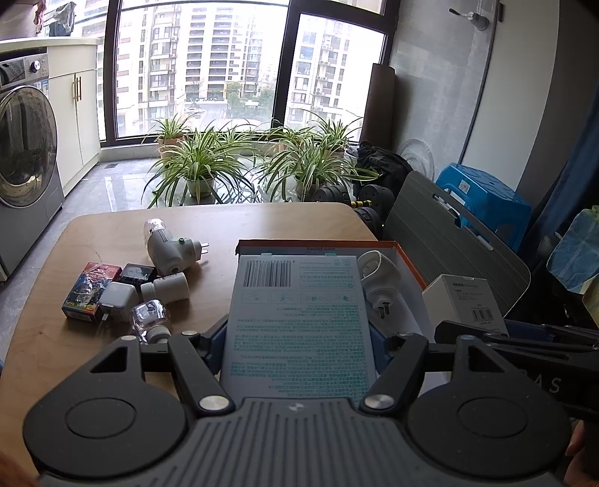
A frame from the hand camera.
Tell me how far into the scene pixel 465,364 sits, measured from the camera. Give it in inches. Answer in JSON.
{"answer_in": 2.8}
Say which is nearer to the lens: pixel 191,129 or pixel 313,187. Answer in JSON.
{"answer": "pixel 313,187"}
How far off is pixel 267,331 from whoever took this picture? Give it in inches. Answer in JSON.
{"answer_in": 4.8}
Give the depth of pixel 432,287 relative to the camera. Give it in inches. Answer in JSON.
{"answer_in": 6.6}
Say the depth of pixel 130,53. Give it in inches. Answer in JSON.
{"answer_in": 46.1}
